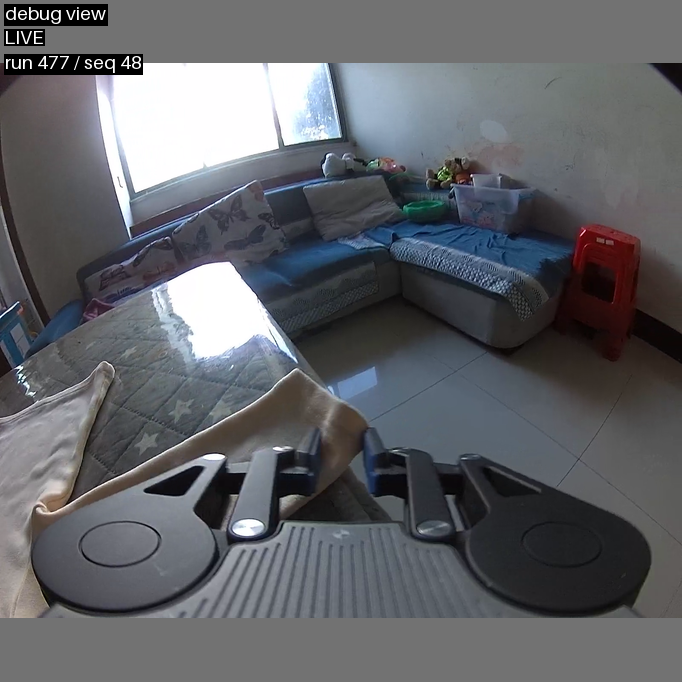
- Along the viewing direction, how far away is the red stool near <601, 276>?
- The red stool near <601, 276> has a depth from the camera of 1.01m.
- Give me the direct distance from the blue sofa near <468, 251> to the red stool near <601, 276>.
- Measured in 3D, the distance from the blue sofa near <468, 251> to the red stool near <601, 276> is 0.64m.
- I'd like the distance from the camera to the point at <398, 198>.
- Measured from the camera, the point at <398, 198> is 2.03m away.
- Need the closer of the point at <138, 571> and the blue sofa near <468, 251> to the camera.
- Between the point at <138, 571> and the blue sofa near <468, 251>, the lens is nearest to the point at <138, 571>.
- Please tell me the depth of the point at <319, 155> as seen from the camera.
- The point at <319, 155> has a depth from the camera of 2.44m.
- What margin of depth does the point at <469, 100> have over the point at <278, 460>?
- The extra depth of the point at <469, 100> over the point at <278, 460> is 1.22m.
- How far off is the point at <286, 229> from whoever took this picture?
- The image puts the point at <286, 229> at a depth of 1.87m.
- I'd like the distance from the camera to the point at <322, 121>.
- Seen from the camera, the point at <322, 121> lies at a depth of 2.37m.
